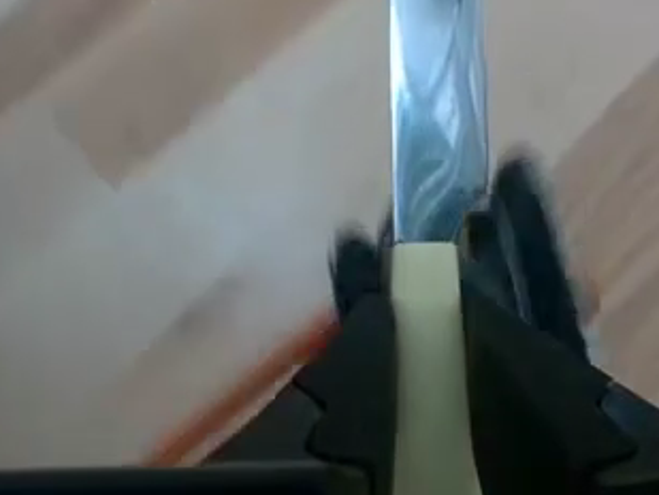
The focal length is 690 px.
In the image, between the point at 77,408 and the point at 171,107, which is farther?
the point at 171,107

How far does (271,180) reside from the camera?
0.214 meters

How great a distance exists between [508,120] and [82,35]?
0.468 ft

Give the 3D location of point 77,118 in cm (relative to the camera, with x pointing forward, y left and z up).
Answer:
(22.2, 8.0, 4.1)

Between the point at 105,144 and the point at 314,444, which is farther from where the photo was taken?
the point at 105,144

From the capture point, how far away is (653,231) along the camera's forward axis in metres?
0.206

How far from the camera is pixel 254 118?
22.0cm

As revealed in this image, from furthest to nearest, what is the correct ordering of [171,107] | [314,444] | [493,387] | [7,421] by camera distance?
[171,107] → [7,421] → [493,387] → [314,444]

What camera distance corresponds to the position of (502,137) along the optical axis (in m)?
0.214

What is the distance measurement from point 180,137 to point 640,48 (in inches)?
6.04

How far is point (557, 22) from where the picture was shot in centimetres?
22.4

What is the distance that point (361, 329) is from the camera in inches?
3.63

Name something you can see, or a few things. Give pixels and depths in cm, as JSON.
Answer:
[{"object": "silver blade", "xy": [436, 33], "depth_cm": 10.8}]

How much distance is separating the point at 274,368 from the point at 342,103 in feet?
0.278

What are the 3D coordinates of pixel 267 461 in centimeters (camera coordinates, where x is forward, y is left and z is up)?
(6.0, 0.5, -1.8)

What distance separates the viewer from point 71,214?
214 millimetres

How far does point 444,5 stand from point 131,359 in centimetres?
14.0

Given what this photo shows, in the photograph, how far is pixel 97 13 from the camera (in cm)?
23.1
